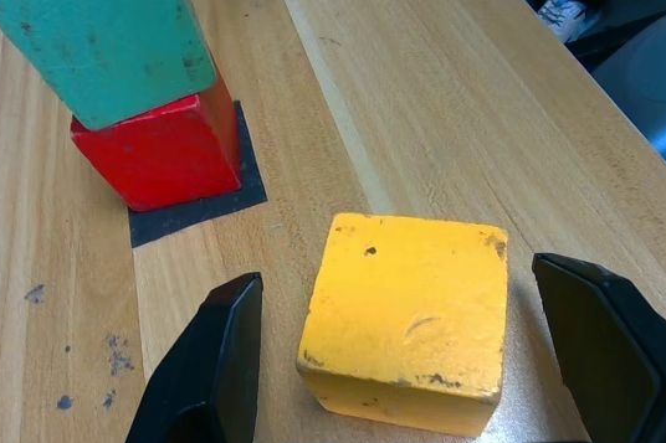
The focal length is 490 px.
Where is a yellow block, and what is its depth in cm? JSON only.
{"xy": [404, 320], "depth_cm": 10.2}
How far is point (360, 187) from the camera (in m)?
0.159
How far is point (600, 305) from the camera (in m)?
0.094
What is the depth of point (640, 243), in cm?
13.4
